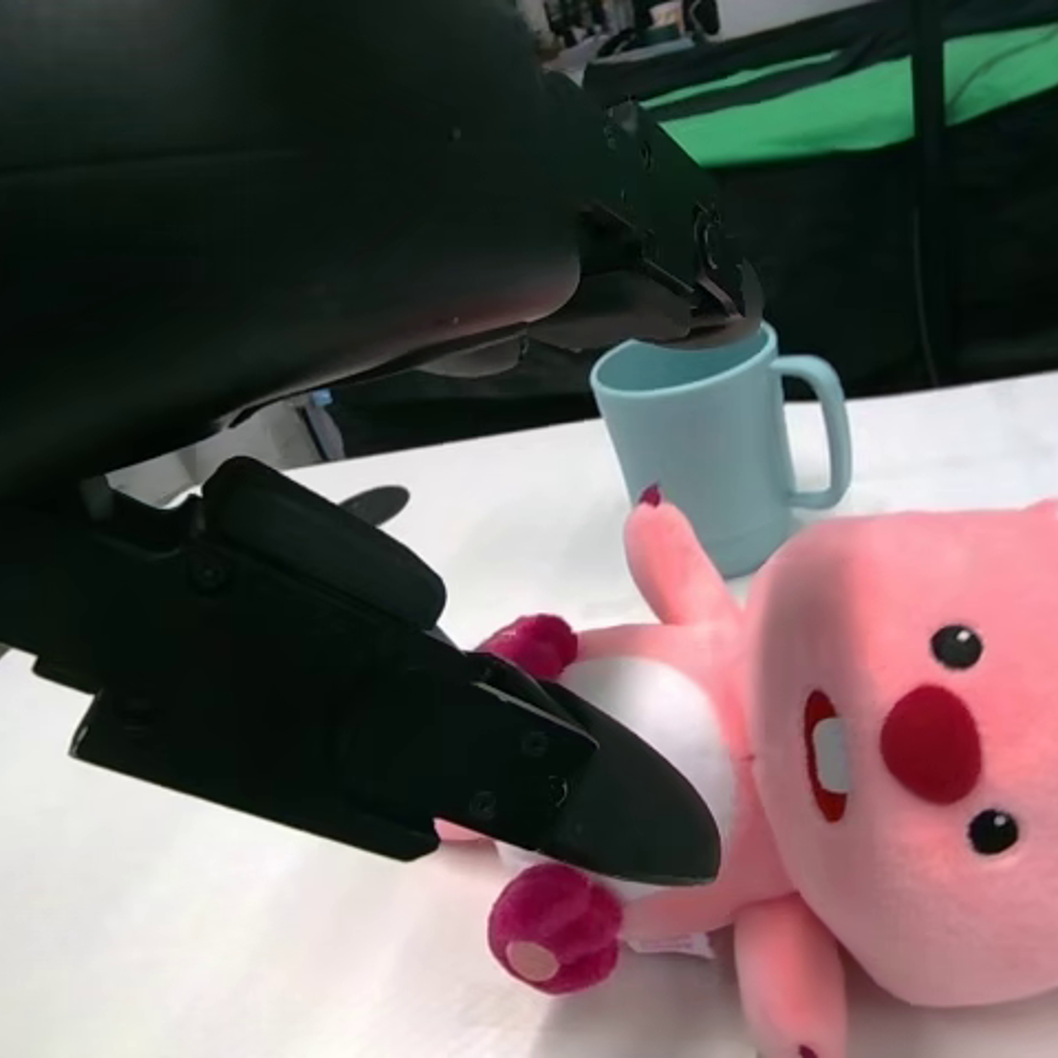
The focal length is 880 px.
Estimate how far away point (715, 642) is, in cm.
21.6
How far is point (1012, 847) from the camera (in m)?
0.17
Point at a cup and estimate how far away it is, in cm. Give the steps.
Position in the image: (706, 441)
Endpoints: (623, 481), (844, 404)
Apparent size = √((844 − 623)² + (481 − 404)²) = 234 px
True size ≈ 9.5 cm
Distance = focal length × true size / apparent size = 880 × 9.5 / 234 = 35.7 cm
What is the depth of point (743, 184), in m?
0.83
